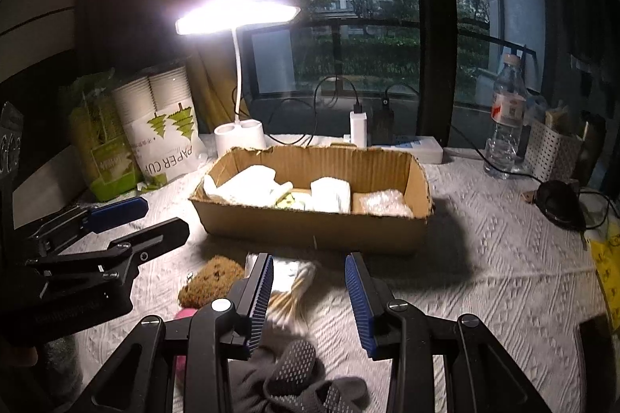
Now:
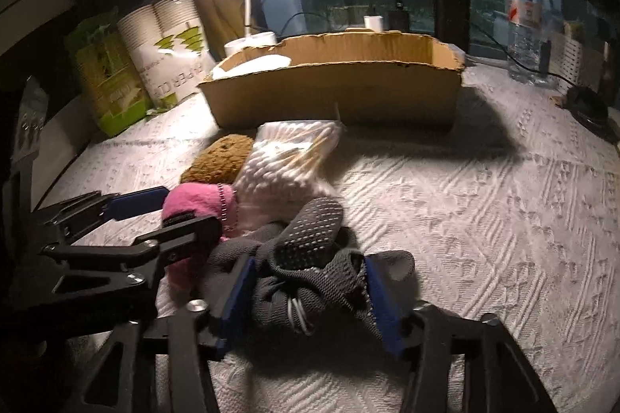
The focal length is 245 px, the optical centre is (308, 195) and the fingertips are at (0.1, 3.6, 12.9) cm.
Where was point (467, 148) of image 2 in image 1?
[425, 278]
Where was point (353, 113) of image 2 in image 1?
[328, 243]
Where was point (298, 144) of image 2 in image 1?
[279, 286]
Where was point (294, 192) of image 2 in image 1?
[277, 331]
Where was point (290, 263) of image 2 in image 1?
[278, 391]
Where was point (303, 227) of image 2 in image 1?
[289, 367]
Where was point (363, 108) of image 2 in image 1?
[338, 242]
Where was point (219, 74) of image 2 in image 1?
[210, 188]
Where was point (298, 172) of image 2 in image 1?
[280, 315]
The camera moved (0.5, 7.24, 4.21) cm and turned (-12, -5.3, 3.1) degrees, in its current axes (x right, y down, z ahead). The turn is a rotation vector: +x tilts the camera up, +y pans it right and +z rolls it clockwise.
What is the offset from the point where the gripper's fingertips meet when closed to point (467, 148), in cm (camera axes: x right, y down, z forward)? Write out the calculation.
Match in image 1: (425, 278)
Lens distortion: too large to triangulate
Estimated depth ≈ 17.8 cm
Right of the camera ≈ 13.9 cm
Down from the camera ≈ -4.1 cm
From the fingertips = (right, down, depth) - fingertips = (13.9, -4.1, 17.8) - (0.1, 3.6, 12.9) = (13.8, -7.7, 4.9) cm
Would closing now pinch that exact spot? no
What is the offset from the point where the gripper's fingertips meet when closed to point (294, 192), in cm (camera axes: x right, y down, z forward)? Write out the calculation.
Match in image 1: (277, 331)
Lens distortion: too large to triangulate
Estimated depth ≈ 15.1 cm
Right of the camera = (x - centre x) · depth / focal length = (294 - 308) · 15.1 / 245 = -0.9 cm
Down from the camera = (y - centre y) · depth / focal length = (192 - 195) · 15.1 / 245 = -0.2 cm
From the fingertips = (right, down, depth) - fingertips = (-0.9, -0.2, 15.1) - (0.1, 3.6, 12.9) = (-1.0, -3.8, 2.2) cm
Would closing now pinch that exact spot? no
